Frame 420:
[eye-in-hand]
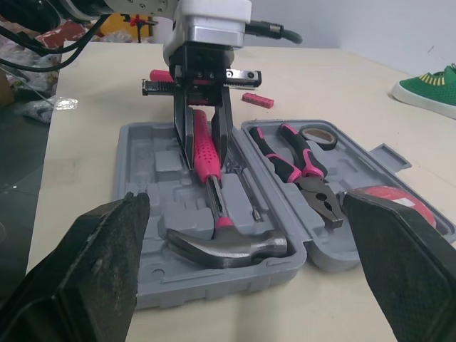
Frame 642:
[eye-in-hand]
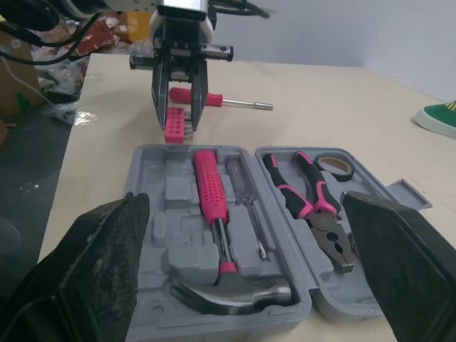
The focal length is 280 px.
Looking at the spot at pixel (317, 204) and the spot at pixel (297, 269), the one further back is the spot at pixel (317, 204).
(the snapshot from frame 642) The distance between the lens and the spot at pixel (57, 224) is 22.5cm.
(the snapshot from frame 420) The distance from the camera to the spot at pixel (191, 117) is 23.7cm.
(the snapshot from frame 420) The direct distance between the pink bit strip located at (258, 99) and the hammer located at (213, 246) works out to 30.7cm.
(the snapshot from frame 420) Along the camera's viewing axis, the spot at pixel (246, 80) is 24.9cm out.
